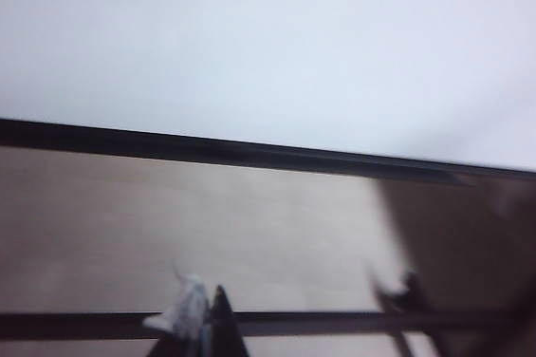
Relative to my fingers, the whiteboard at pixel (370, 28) is on my right.
The fingertips would come level with the whiteboard after a forward move of 35.6 cm.
